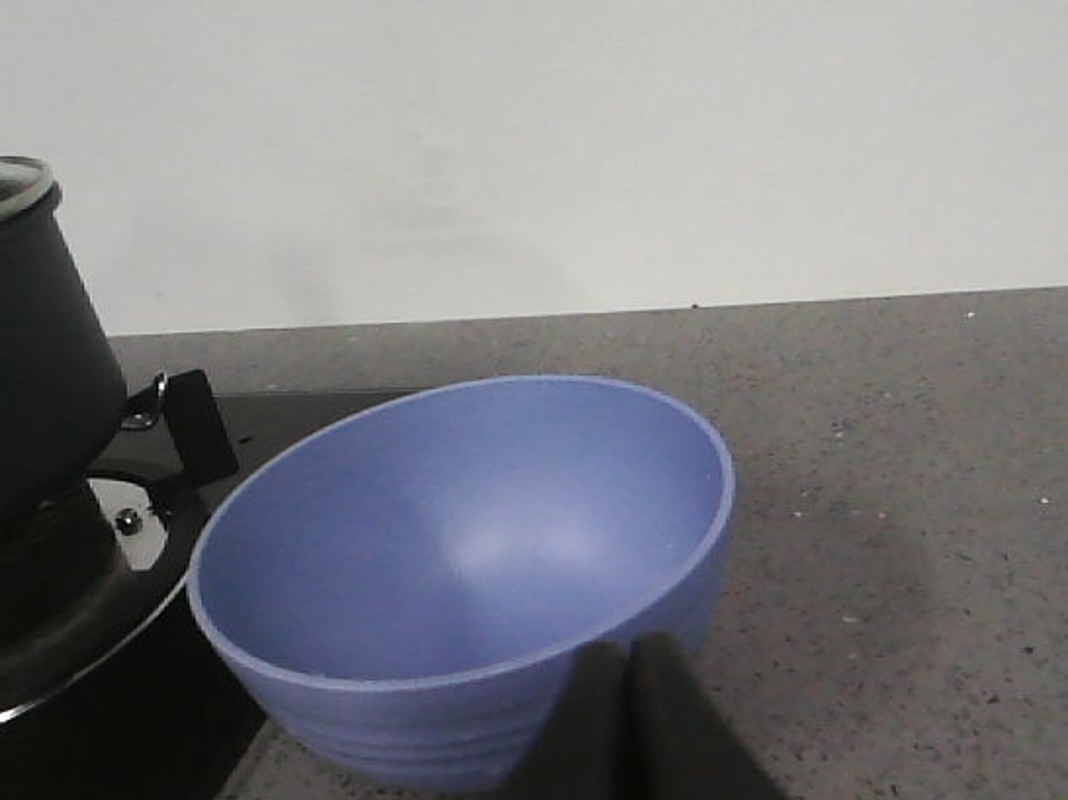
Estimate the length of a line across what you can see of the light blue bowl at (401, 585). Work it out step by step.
Real size ~ 14.4 cm
Edge pixels: (263, 704), (692, 410)
Apparent size = sqrt((692 - 263)**2 + (704 - 410)**2) = 520 px
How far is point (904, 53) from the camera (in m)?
0.481
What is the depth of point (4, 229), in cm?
28.7
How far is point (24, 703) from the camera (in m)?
0.311
